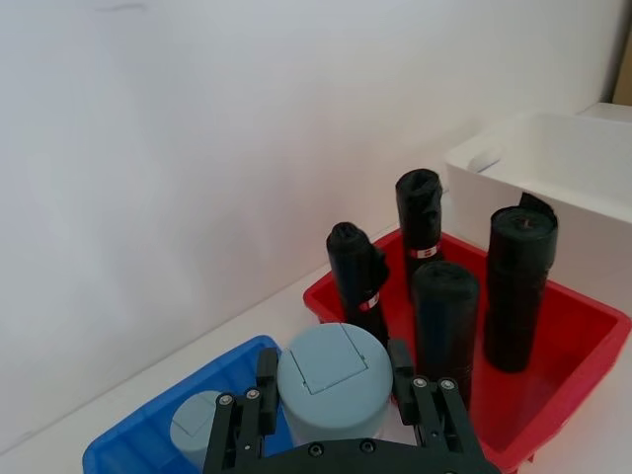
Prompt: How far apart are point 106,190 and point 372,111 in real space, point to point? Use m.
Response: 0.322 m.

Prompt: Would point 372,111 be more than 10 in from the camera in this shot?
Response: Yes.

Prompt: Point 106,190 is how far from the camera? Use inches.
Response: 14.0 in.

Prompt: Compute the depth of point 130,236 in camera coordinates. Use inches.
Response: 15.1 in.

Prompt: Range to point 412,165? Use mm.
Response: 576 mm.

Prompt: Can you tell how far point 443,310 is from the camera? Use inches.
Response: 9.9 in.

